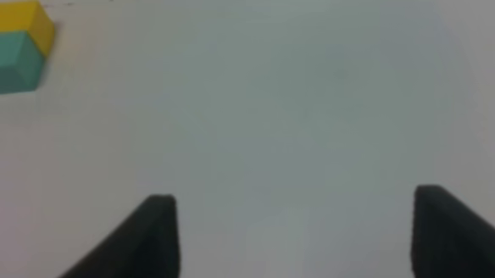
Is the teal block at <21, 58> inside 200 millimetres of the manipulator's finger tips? no
